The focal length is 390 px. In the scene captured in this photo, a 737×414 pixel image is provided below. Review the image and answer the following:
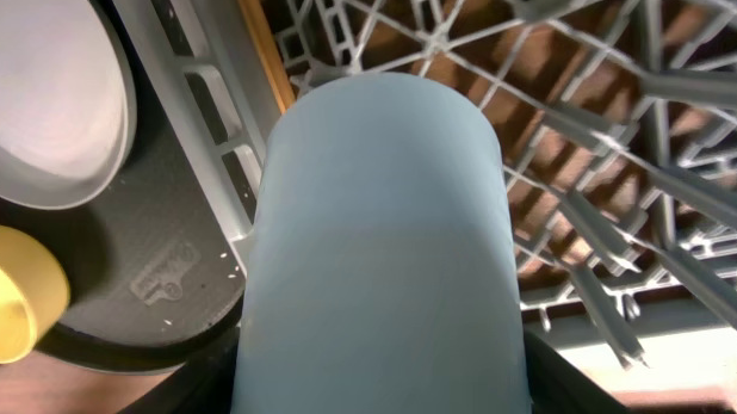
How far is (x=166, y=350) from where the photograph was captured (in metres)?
0.352

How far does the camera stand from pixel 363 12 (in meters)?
0.213

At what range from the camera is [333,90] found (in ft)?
0.313

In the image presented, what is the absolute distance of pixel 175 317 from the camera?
33.7 centimetres

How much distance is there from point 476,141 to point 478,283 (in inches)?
1.47

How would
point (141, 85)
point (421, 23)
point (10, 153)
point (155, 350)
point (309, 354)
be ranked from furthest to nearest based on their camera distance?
point (155, 350), point (10, 153), point (141, 85), point (421, 23), point (309, 354)

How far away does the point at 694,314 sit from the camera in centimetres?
24.1

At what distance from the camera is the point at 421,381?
65mm

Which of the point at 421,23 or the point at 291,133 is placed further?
the point at 421,23

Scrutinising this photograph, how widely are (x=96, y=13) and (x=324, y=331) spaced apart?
28.0cm

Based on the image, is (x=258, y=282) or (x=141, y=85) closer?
(x=258, y=282)

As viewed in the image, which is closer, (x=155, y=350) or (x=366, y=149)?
(x=366, y=149)

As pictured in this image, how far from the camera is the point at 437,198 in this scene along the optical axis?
8.0 centimetres

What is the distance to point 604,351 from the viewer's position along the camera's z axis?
248mm

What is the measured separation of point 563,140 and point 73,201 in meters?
0.352

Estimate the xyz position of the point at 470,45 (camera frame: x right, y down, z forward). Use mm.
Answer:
(57, -90, 216)

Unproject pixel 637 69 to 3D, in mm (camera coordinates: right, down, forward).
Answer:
(140, -71, 199)

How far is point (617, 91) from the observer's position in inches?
8.39

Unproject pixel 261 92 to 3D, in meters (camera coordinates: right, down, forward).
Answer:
(-0.060, -0.064, 0.216)

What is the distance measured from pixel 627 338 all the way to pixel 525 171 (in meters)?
0.105

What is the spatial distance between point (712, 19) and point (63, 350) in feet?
1.761

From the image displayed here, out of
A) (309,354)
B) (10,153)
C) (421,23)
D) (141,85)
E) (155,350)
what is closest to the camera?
(309,354)

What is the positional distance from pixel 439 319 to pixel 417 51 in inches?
7.27
